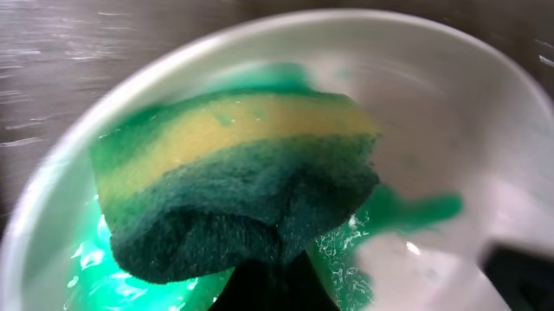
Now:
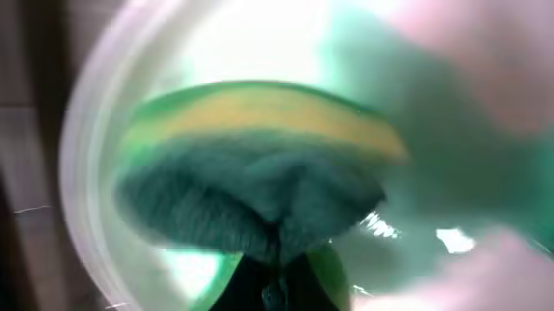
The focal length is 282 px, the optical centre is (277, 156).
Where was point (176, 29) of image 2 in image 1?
[86, 157]
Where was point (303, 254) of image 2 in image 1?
on the gripper
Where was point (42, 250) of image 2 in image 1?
out of view
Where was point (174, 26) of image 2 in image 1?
[84, 154]
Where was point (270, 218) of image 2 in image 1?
moved
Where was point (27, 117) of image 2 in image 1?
out of view
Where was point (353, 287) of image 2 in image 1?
out of view
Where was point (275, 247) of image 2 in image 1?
on the gripper
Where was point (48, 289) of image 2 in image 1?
out of view
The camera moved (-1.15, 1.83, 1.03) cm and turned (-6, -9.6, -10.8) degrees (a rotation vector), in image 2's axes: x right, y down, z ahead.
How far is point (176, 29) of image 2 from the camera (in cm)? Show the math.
Same point in image 1: (86, 157)
Lens distortion: small
With the camera's turn undone = (86, 157) rotated by (6, 9.6, 10.8) degrees = (152, 100)
Disparity in y = 100 - 29 = 71 px
Pixels from centre = 100 - 156 = -56 px
Depth = (focal length * move down - pixels from centre * move ahead) / disparity = (282 * 1.83 - (-56) * 1.03) / 71 = (516.06 - (-57.68)) / 71 = 573.74 / 71 = 8.1 cm
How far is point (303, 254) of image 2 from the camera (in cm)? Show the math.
Same point in image 1: it moves with the camera, so can't triangulate
Depth ≈ 8.2 cm
